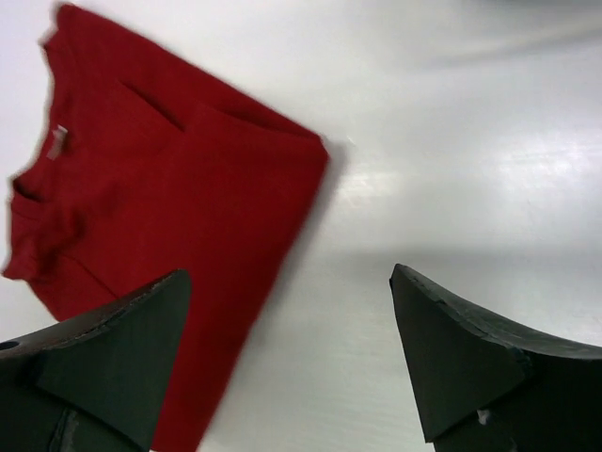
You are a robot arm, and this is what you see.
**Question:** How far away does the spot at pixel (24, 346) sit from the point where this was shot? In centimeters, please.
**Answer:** That's 7.6cm.

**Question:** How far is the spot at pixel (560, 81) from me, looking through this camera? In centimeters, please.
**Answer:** 18.9cm from the camera.

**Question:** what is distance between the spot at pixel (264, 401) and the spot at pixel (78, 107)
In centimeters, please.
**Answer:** They're about 29.0cm apart.

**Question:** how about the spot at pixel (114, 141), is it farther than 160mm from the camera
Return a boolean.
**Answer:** true

